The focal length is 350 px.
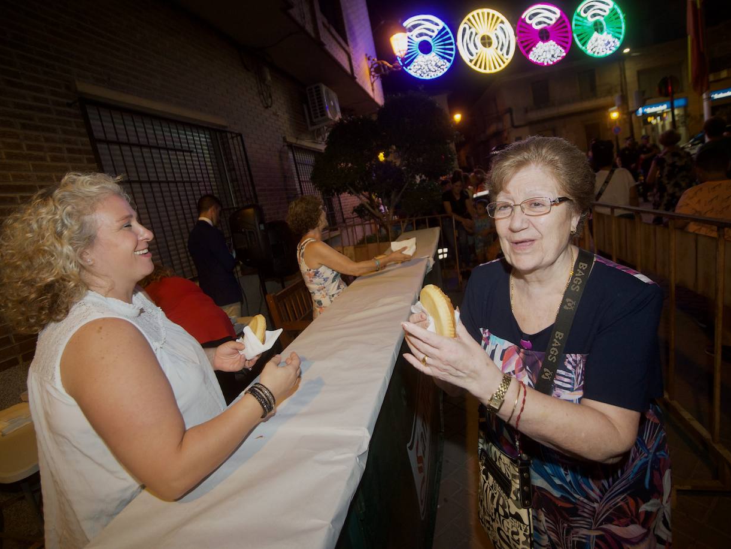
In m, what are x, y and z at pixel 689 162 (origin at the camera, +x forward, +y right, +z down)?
(5.81, 5.29, -1.82)

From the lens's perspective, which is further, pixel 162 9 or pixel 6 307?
pixel 162 9

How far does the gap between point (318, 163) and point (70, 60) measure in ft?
11.8

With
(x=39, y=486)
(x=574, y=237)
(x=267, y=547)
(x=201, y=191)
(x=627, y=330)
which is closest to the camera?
(x=267, y=547)

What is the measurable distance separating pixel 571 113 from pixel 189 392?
4252 cm

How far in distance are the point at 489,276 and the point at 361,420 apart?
0.95 metres

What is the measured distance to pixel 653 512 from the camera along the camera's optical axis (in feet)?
4.61

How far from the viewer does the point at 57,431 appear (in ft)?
4.21

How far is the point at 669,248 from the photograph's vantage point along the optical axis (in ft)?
9.49

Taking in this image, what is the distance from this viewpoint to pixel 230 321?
3.53 m

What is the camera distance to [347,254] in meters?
6.32

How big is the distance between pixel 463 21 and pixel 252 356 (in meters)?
8.60

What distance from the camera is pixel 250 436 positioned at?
1407mm

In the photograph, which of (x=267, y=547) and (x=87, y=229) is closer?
(x=267, y=547)

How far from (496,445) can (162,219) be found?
5.52m

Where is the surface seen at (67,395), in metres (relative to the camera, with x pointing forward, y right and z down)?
(1.22, -1.04, 0.42)

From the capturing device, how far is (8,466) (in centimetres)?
227

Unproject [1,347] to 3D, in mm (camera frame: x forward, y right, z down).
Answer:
(3066, -3203, 640)

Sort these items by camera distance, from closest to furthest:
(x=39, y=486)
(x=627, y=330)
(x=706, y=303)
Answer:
(x=627, y=330)
(x=39, y=486)
(x=706, y=303)

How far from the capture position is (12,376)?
3.11 metres

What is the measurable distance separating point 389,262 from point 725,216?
3359mm

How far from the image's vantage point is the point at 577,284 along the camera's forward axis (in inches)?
55.2

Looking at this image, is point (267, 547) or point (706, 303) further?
point (706, 303)
